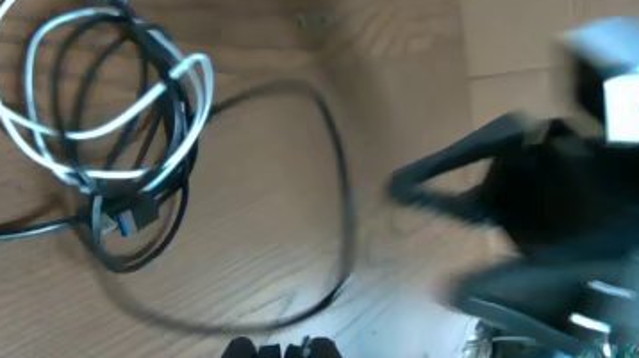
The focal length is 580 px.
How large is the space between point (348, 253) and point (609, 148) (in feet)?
1.08

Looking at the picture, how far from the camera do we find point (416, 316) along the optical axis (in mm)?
732

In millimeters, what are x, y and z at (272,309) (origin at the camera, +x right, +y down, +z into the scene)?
(-38, 103, 460)

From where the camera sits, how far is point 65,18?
0.979 ft

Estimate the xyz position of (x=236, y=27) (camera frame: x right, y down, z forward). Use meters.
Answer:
(-0.063, -0.114, 0.432)

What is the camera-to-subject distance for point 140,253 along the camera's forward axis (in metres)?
0.34

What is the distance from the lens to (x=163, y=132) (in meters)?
0.36

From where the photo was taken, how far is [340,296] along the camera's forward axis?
0.56 metres

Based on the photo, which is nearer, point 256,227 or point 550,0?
point 256,227

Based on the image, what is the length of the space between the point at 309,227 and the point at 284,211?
0.04m

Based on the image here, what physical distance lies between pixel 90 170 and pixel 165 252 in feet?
0.25

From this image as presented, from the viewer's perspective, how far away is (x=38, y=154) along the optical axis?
282 millimetres

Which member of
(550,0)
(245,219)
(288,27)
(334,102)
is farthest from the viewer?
(550,0)

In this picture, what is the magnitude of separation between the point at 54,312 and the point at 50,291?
0.01 meters

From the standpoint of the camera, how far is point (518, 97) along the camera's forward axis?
3.194 feet

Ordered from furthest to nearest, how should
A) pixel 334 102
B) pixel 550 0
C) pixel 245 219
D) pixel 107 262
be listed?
pixel 550 0, pixel 334 102, pixel 245 219, pixel 107 262

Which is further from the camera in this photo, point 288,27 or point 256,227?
point 288,27

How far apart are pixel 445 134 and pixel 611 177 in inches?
23.96

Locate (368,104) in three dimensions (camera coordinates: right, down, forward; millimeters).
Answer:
(52, -82, 636)

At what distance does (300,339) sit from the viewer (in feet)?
1.61

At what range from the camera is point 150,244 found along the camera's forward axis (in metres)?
0.35

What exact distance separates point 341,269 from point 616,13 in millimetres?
623
